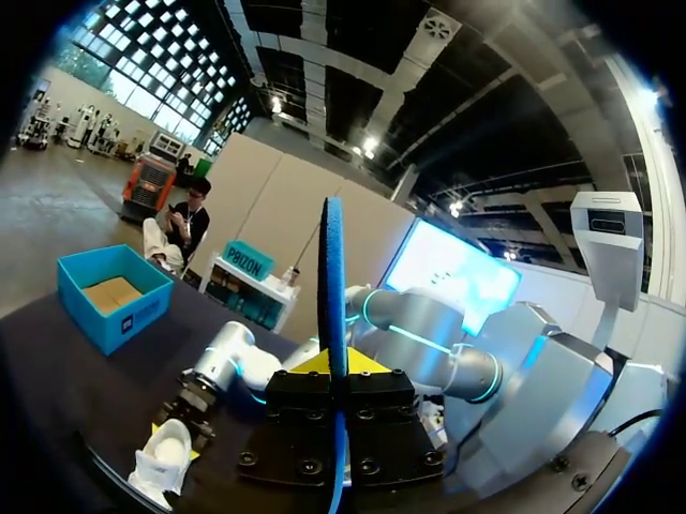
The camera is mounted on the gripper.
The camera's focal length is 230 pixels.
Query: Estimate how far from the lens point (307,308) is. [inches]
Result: 87.7in.
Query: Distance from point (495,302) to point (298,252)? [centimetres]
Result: 187.8cm.
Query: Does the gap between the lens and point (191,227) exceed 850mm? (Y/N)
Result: Y.
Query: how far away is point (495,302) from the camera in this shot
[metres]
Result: 1.512m.
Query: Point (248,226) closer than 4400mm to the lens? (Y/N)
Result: Y.
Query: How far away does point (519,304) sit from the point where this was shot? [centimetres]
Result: 41.5cm.
